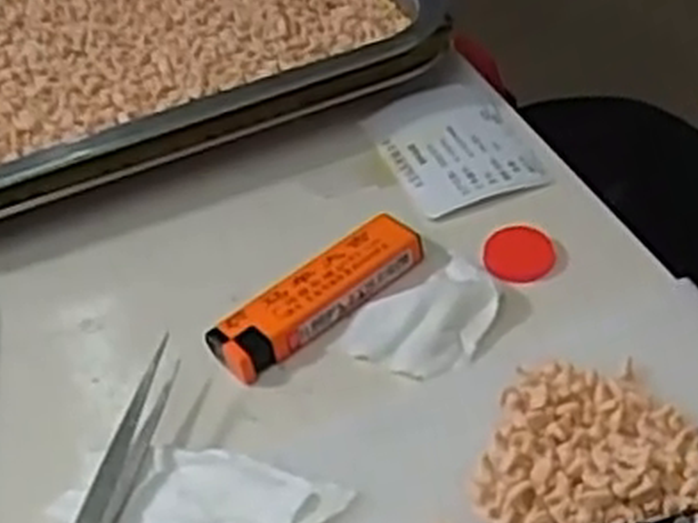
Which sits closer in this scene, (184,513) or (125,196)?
(184,513)

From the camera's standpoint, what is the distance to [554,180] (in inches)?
15.27

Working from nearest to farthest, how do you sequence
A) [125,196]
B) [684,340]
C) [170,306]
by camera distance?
[684,340], [170,306], [125,196]

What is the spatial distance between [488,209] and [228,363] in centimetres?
11.5

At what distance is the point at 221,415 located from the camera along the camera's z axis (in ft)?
1.07

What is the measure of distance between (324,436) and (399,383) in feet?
0.10

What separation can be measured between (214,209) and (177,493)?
140mm

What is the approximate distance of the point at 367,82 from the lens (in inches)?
16.26

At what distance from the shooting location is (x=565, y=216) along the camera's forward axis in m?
0.37

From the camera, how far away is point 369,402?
1.050 ft

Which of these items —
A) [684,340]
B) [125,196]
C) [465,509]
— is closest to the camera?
[465,509]

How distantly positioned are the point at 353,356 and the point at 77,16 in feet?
0.77

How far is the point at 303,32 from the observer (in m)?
0.44

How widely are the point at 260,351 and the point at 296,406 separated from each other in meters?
0.02

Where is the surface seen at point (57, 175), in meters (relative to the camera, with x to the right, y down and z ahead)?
(-0.109, -0.033, 0.386)

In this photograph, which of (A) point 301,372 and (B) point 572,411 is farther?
(A) point 301,372

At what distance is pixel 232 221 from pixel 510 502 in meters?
0.17

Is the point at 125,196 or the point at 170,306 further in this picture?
the point at 125,196

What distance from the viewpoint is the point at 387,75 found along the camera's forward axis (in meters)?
0.41

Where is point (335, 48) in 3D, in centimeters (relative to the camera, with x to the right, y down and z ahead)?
(-0.6, -9.1, 42.8)

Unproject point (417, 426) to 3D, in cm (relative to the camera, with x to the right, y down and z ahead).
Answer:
(2.1, 5.0, 30.8)

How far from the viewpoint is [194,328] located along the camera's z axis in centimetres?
35.2

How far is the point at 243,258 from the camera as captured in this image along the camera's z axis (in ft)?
1.25
